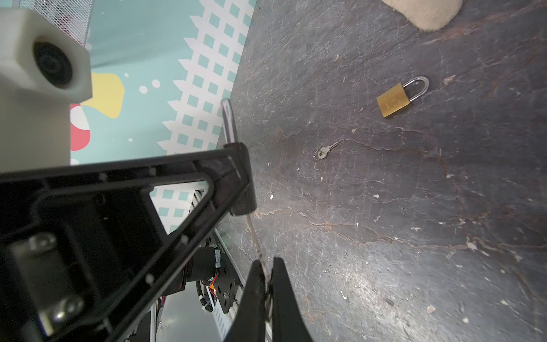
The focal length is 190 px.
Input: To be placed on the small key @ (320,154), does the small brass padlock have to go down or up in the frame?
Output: down
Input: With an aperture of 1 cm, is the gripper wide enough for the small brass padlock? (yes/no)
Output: no
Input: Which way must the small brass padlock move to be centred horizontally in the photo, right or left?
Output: left
